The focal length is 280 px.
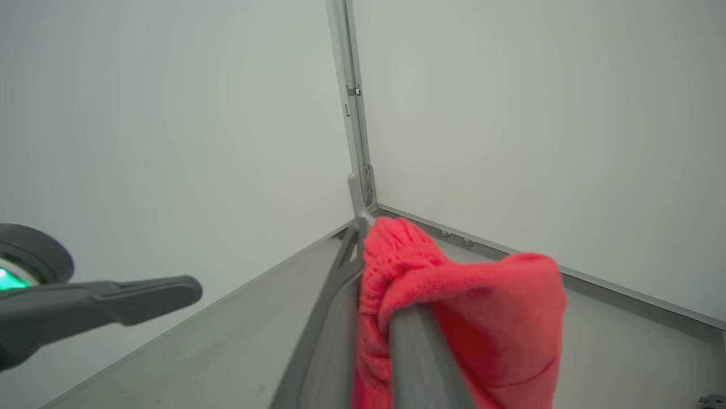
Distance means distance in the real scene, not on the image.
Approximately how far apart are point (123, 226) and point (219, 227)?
18.6cm

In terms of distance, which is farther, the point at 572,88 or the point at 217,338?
the point at 217,338

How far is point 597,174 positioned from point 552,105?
0.551 ft

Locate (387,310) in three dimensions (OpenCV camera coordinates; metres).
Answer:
(0.006, 0.027, 0.071)

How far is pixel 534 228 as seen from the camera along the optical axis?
69.6 cm

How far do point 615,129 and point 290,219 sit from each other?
2.536 feet

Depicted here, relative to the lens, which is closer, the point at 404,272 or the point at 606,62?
the point at 404,272

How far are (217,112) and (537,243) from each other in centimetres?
82.6

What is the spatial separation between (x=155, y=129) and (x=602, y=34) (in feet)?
2.76

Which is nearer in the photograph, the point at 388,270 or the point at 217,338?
the point at 388,270

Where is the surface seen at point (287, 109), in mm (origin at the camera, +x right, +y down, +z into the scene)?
(-190, -239, 706)

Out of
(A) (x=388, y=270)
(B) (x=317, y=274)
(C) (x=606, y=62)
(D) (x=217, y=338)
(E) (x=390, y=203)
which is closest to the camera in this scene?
(A) (x=388, y=270)

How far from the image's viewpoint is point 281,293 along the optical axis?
0.85 meters

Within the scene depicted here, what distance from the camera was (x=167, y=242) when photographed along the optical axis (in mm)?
607

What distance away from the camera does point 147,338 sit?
65.7cm

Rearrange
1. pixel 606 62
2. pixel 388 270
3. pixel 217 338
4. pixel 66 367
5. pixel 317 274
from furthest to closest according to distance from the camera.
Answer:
1. pixel 317 274
2. pixel 217 338
3. pixel 66 367
4. pixel 606 62
5. pixel 388 270

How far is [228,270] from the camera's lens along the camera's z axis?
2.380ft

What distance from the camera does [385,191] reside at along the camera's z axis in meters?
1.02

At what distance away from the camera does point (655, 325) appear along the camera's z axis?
1.948 ft

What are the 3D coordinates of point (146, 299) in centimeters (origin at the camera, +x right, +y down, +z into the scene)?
(-8.7, 3.9, 11.1)

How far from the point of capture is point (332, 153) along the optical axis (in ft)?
2.77

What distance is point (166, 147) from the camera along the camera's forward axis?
1.823 ft

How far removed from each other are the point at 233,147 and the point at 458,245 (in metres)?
0.73
